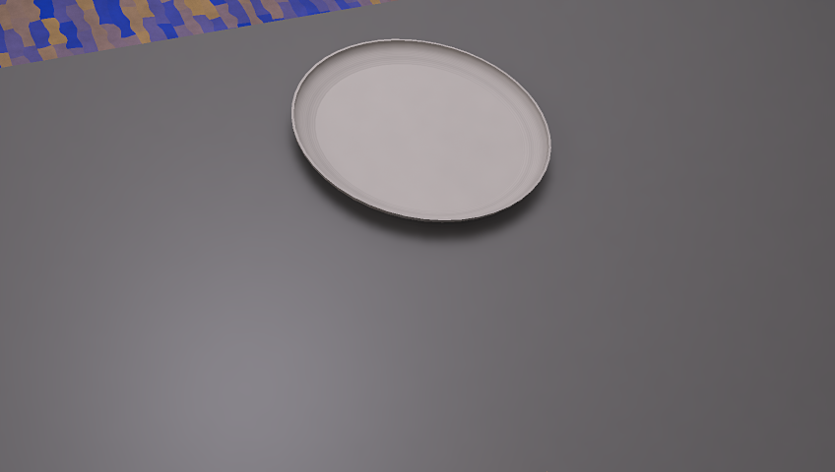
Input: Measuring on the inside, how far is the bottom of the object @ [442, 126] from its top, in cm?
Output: 1.0cm
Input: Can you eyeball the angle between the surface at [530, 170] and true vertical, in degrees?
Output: 66°
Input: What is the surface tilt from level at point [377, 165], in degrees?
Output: 0°
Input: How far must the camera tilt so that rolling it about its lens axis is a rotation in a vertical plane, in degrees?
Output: 49°
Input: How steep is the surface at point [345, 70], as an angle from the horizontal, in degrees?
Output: 21°
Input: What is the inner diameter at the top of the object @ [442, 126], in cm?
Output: 17.5cm
